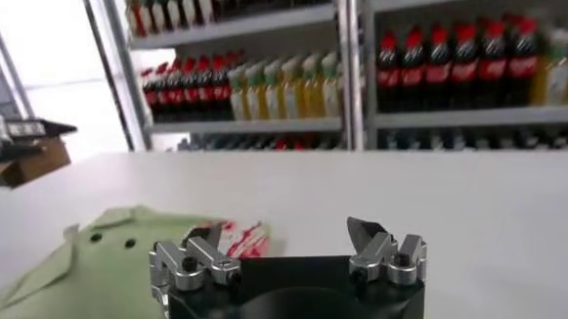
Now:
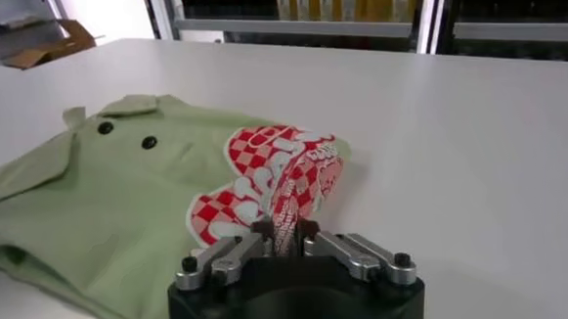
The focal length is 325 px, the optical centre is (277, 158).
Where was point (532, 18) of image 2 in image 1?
[429, 109]
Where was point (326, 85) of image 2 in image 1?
[266, 184]
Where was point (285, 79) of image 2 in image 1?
[236, 182]
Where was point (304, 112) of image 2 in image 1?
[249, 208]
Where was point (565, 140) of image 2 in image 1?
[422, 212]
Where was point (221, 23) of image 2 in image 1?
[186, 127]
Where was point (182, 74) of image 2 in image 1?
[153, 184]
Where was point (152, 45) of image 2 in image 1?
[126, 158]
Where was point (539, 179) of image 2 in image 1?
[401, 243]
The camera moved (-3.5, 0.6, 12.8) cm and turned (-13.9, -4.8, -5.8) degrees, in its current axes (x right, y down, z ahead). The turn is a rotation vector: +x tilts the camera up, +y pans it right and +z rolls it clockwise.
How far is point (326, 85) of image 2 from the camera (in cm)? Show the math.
Match in image 1: (266, 184)
Lens distortion: small
Without the rotation = (266, 184) rotated by (13.9, 4.8, 5.8) degrees = (295, 105)
Parallax in x = 295 - 326 = -31 px
Pixels from centre = 295 - 277 = 18 px
Depth = (focal length * move right - pixels from centre * move ahead) / parallax = (325 * (-3.5) - 18 * 12.8) / (-31) = (-1137.5 - 230.4) / (-31) = -1367.9 / (-31) = 44.1 cm
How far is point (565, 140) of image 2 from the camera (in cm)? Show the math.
Match in image 1: (422, 212)
Lens distortion: small
Without the rotation = (422, 212) rotated by (13.9, 4.8, 5.8) degrees = (451, 149)
Parallax in x = 451 - 565 = -114 px
Pixels from centre = 451 - 277 = 174 px
Depth = (focal length * move right - pixels from centre * move ahead) / parallax = (325 * (-3.5) - 174 * 12.8) / (-114) = (-1137.5 - 2227.2) / (-114) = -3364.7 / (-114) = 29.5 cm
